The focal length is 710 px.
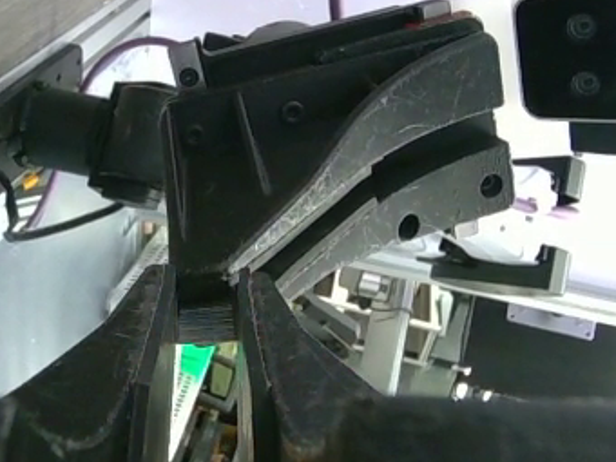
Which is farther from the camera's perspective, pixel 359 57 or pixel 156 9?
pixel 156 9

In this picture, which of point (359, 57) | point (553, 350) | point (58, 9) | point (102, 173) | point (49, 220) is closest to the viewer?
point (359, 57)

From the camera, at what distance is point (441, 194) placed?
0.22 meters

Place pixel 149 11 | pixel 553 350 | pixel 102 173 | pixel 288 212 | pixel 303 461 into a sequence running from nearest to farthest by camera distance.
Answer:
1. pixel 303 461
2. pixel 288 212
3. pixel 102 173
4. pixel 149 11
5. pixel 553 350

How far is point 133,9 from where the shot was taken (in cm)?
73.7

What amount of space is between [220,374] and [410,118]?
11.162ft

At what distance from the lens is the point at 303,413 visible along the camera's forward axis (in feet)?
0.25

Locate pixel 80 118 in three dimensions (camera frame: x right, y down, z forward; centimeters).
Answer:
(-16.6, -8.2, 50.2)

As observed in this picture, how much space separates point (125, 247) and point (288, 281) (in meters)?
0.76

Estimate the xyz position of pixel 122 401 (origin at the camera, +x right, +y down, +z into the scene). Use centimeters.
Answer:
(-2.0, 1.8, 7.6)

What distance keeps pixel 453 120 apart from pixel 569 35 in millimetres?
53

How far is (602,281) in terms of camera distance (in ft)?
3.06

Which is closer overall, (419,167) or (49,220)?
(419,167)

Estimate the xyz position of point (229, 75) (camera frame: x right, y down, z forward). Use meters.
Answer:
(-0.025, -0.050, 0.223)

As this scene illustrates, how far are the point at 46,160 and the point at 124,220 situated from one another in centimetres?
35.6

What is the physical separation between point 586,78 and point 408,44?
0.201 ft

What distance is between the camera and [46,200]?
605 mm

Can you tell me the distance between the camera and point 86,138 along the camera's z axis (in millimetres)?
500

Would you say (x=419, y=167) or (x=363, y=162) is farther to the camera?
(x=419, y=167)

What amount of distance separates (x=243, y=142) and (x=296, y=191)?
0.126 feet

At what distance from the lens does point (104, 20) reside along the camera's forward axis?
2.167 feet

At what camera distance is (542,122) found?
26.7cm

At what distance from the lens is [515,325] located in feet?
3.49
